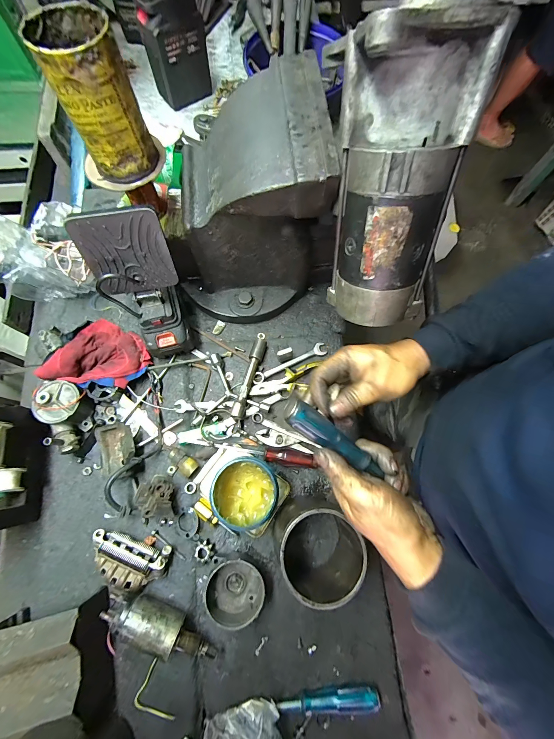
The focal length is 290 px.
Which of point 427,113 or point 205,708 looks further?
point 205,708

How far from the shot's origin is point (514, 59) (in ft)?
4.97

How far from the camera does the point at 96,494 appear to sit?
439mm

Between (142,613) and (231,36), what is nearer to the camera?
(142,613)

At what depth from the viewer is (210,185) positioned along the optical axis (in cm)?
38.3

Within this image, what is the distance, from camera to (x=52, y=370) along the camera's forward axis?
449 mm

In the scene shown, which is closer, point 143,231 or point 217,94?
point 143,231

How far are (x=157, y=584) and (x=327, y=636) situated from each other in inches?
10.44

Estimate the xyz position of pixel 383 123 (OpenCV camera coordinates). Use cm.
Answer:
(7.9, -18.3, 22.0)

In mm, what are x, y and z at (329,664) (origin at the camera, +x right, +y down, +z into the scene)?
(75, 426, 401)

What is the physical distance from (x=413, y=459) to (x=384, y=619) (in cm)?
25.1

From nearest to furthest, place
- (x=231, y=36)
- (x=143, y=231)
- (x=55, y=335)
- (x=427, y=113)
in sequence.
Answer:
(x=427, y=113)
(x=143, y=231)
(x=55, y=335)
(x=231, y=36)

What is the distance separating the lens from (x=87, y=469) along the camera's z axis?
454mm

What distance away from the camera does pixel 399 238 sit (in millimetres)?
242

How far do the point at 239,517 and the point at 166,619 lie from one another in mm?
160

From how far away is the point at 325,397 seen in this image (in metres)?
0.32

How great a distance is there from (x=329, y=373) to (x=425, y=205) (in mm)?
169

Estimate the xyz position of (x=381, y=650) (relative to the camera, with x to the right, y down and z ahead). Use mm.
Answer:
(154, 415, 411)

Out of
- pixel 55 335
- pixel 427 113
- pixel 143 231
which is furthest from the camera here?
pixel 55 335

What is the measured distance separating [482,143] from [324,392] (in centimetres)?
255.4

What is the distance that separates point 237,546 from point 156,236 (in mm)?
459

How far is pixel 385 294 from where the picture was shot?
27.3cm

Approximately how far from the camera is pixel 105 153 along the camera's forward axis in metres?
0.32
